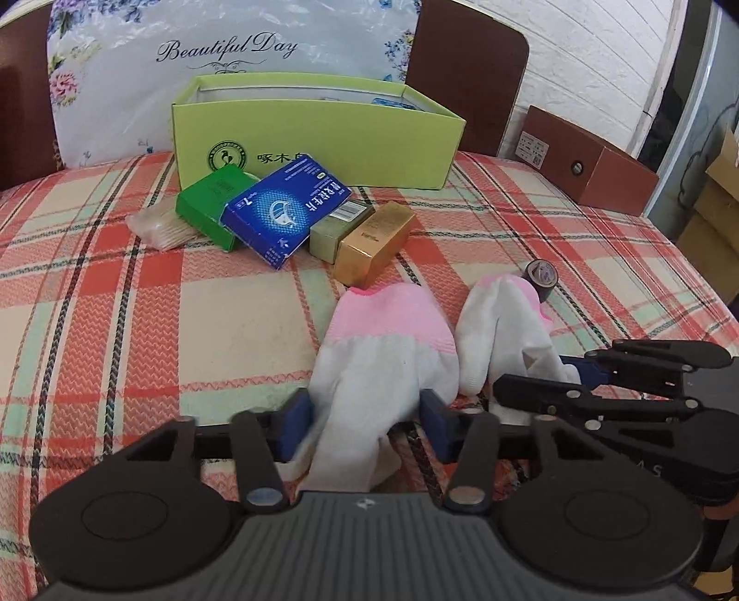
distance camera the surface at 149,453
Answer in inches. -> 2.8 in
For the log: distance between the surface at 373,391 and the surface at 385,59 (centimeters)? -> 42.9 cm
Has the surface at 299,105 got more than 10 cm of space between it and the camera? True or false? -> true
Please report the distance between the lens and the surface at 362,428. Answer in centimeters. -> 13.4 cm
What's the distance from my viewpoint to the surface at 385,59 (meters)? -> 0.364 m
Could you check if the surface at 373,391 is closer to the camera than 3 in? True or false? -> false
